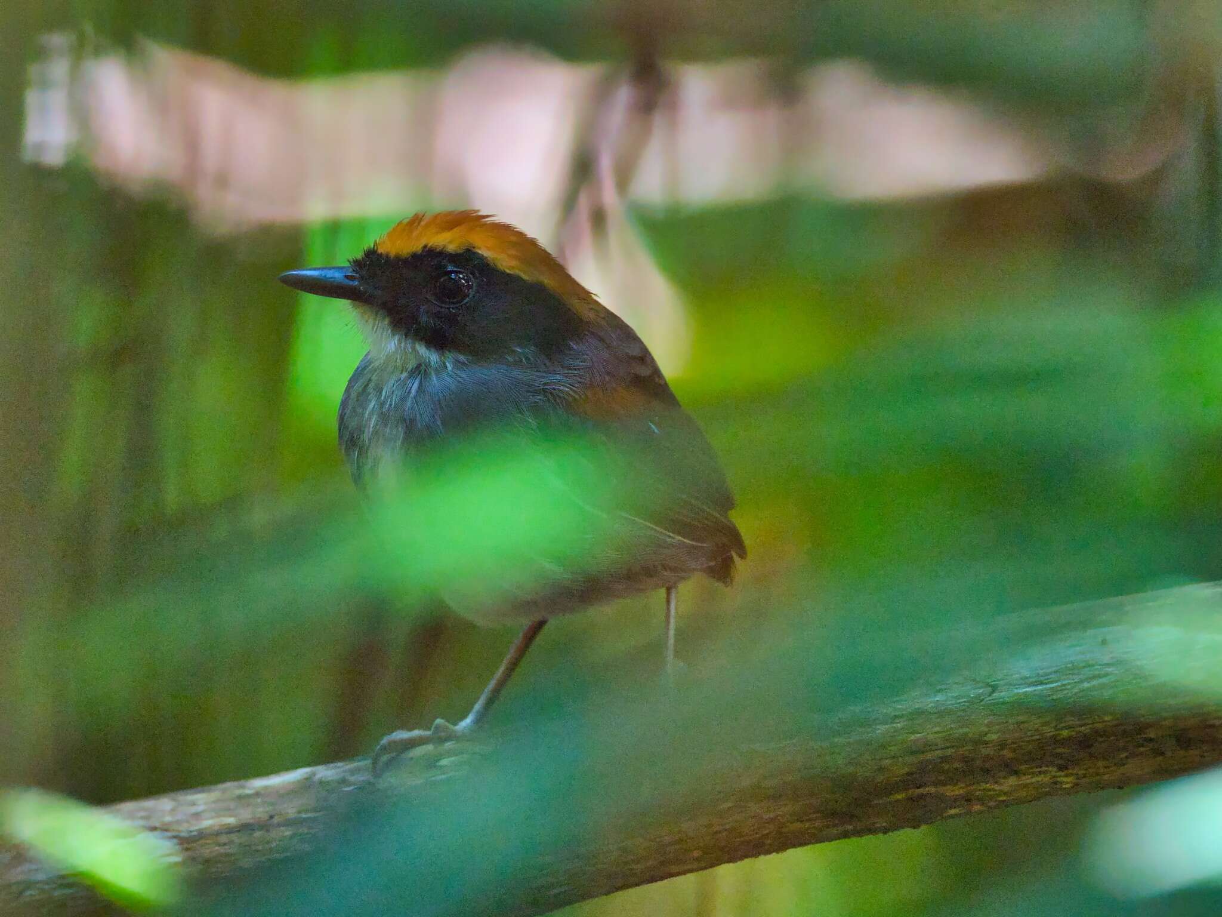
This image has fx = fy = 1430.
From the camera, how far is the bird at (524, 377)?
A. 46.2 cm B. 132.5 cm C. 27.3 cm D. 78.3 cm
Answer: C
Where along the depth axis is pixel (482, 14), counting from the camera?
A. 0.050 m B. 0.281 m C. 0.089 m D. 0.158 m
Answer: B
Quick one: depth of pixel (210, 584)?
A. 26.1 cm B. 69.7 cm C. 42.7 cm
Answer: A
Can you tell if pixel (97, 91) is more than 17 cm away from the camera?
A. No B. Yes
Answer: B
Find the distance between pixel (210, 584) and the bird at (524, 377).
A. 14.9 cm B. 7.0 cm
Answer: B
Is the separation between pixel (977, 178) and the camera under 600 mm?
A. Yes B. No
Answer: A
